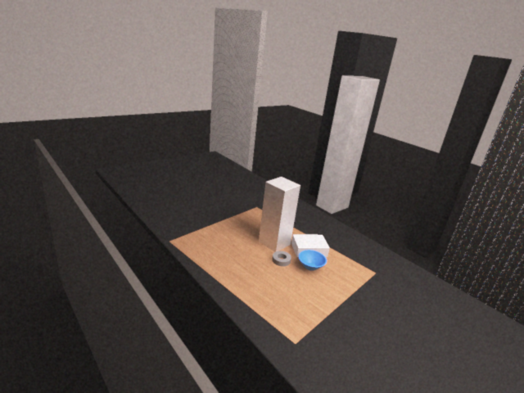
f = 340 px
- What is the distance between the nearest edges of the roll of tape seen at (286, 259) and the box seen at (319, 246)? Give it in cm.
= 3.1
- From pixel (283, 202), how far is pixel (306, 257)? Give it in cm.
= 21.5
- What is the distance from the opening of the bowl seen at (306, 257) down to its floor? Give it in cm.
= 3.3
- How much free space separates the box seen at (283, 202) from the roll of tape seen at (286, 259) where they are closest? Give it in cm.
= 1.6
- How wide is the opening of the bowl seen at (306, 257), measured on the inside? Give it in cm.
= 8.7
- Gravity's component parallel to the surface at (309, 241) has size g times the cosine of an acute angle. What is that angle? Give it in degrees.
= 90
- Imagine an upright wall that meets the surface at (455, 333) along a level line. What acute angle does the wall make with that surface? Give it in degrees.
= 90
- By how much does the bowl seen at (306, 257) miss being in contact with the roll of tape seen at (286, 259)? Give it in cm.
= 2.9
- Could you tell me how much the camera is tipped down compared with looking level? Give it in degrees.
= 26
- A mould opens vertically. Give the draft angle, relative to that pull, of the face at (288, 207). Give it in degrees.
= 0
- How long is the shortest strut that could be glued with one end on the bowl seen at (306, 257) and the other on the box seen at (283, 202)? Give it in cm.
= 8.4
